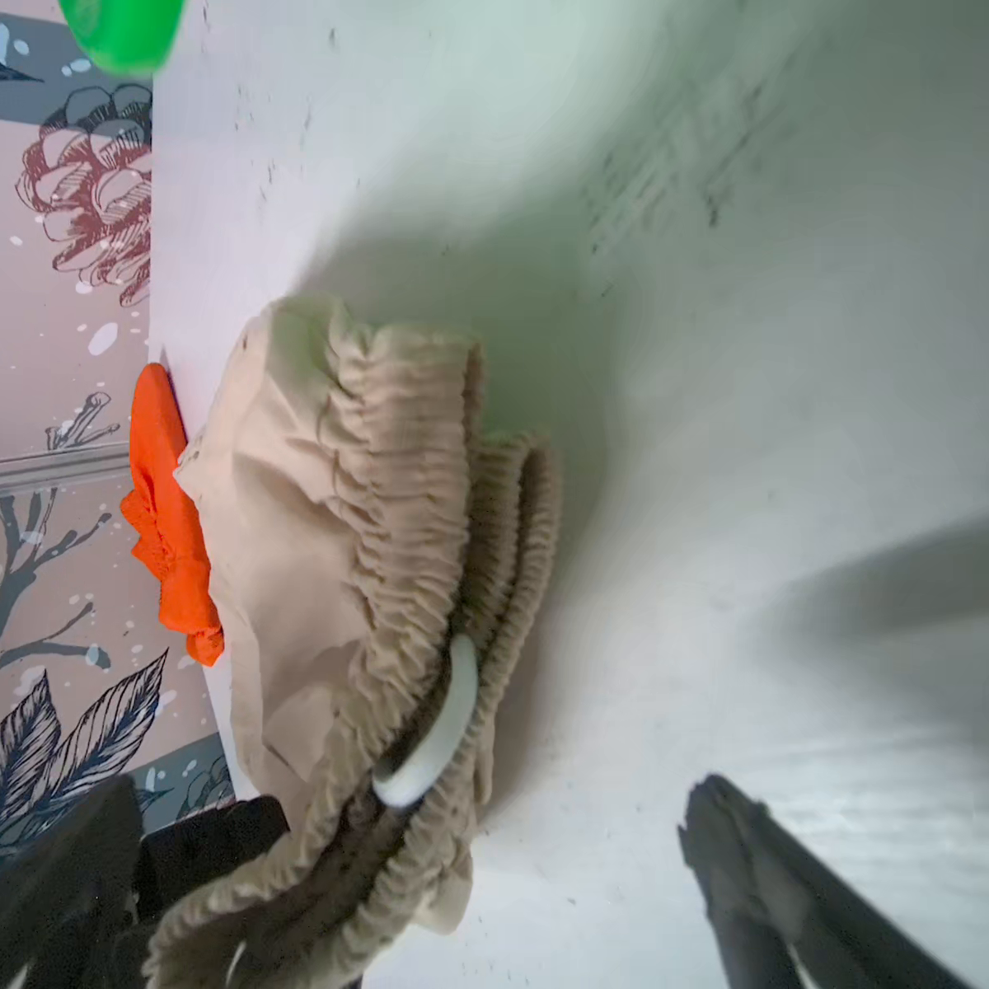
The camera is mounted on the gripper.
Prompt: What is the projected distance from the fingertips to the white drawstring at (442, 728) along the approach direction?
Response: Around 2.6 cm to go.

